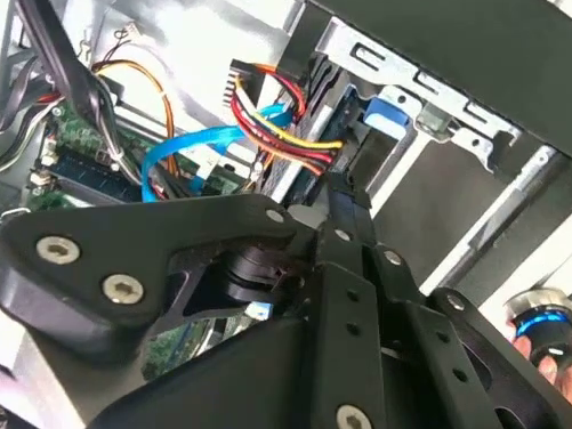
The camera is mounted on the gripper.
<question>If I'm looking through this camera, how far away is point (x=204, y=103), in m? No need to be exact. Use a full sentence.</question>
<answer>Relative to the camera, point (x=204, y=103) sits at a depth of 0.34 m.</answer>
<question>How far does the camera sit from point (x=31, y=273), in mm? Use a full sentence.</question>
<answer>From the lens, point (x=31, y=273) is about 65 mm away.</answer>
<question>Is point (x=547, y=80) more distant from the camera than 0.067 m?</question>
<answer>Yes.</answer>
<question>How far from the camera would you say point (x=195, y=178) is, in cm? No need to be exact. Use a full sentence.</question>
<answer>Measured from the camera, point (x=195, y=178) is 30 cm away.</answer>
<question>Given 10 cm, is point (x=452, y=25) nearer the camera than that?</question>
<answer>No.</answer>
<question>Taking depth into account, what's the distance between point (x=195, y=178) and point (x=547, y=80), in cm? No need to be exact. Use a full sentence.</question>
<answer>The distance separating point (x=195, y=178) and point (x=547, y=80) is roughly 21 cm.</answer>
